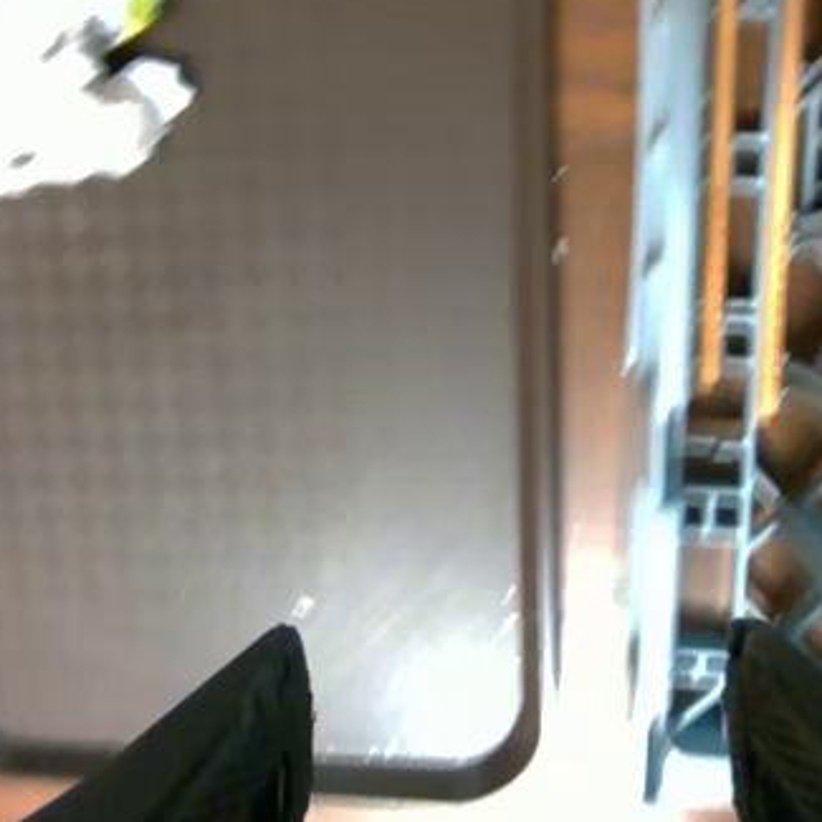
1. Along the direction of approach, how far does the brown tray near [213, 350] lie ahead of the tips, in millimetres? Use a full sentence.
Looking down the gripper's axis, the fingertips are behind the brown tray near [213, 350] by 256 millimetres.
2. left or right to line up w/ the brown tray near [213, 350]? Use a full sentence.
Compared with the jaws, the brown tray near [213, 350] is off to the left.
